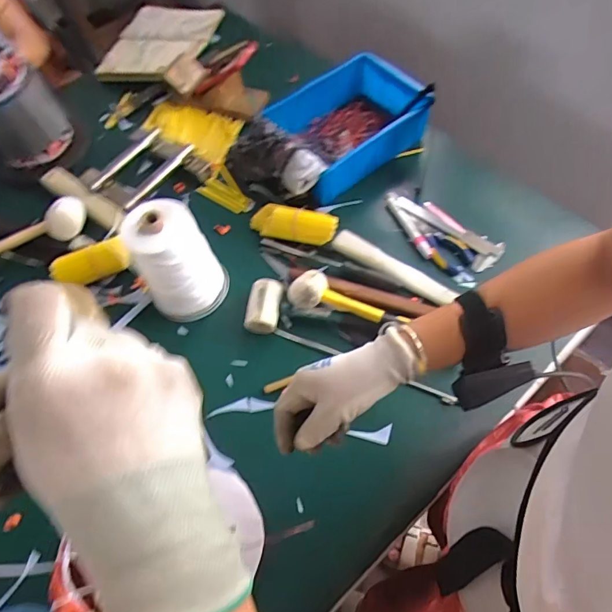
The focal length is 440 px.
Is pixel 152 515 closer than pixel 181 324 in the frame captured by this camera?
Yes

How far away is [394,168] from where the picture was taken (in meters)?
0.920

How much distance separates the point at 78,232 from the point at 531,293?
75.7 cm

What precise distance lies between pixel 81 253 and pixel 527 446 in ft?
2.366

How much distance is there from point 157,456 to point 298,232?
2.085 feet

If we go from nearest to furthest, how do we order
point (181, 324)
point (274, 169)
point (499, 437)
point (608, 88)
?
point (499, 437) < point (181, 324) < point (274, 169) < point (608, 88)

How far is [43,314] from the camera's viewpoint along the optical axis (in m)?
0.188

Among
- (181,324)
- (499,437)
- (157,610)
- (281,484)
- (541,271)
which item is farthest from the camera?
(181,324)

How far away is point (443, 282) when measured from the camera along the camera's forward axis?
0.745 meters

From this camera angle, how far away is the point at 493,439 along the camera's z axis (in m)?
0.497

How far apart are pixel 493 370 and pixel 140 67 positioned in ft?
3.587

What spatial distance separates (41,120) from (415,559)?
132.8cm

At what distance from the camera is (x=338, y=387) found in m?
0.384

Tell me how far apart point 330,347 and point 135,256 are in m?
0.314

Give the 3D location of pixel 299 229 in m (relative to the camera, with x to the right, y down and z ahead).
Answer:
(-0.008, -0.131, 0.793)

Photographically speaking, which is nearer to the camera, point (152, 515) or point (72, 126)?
point (152, 515)

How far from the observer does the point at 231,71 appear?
3.165 ft

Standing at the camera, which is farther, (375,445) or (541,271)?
(375,445)

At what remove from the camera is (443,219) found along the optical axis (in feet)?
2.648

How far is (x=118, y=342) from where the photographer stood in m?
0.221

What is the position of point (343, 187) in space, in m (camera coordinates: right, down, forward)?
(0.076, -0.225, 0.874)

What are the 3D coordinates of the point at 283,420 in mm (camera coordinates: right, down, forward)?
(-20, 111, 420)

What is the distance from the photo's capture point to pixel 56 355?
183 mm
